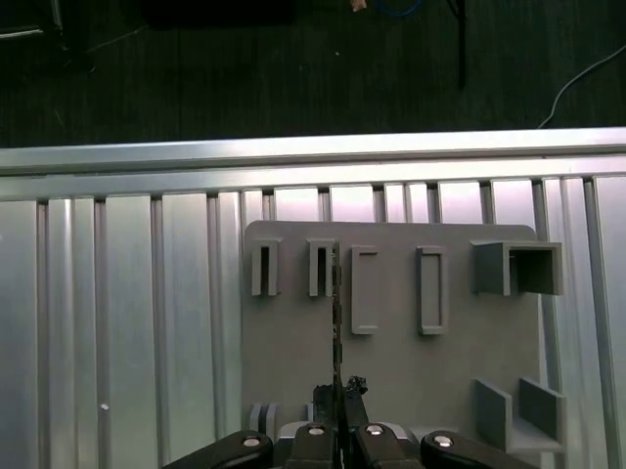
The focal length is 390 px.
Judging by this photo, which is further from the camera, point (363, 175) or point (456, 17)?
point (456, 17)

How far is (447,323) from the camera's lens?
0.269 meters

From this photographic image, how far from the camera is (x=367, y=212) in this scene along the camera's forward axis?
278 millimetres

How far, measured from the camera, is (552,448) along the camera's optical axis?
230 millimetres

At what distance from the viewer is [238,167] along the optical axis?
287 mm

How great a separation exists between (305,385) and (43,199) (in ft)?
0.736

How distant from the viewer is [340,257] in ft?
0.876

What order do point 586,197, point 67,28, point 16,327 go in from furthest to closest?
point 67,28 > point 586,197 > point 16,327

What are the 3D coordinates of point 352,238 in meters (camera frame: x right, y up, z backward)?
(0.028, 0.001, -0.269)

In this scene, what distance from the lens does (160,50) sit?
1115 mm

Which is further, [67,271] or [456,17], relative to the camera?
[456,17]

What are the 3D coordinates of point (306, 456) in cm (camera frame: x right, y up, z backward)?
(-0.1, -5.4, -9.6)

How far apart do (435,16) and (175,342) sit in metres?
1.267

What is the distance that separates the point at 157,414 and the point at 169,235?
124mm

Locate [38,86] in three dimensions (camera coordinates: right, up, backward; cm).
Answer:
(-78.4, 44.1, -109.9)

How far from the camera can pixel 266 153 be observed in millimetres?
277

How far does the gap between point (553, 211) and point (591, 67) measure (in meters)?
1.252

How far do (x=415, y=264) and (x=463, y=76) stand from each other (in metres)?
1.092

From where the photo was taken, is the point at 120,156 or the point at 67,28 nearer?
the point at 120,156

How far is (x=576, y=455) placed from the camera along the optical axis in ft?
0.901

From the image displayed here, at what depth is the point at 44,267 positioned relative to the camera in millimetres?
267

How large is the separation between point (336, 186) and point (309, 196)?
22 mm

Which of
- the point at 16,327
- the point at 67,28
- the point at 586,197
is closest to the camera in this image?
the point at 16,327
